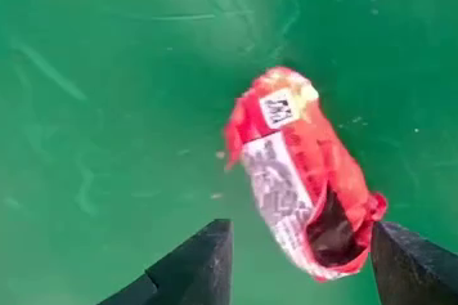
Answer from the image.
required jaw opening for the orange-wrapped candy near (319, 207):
3.0 cm
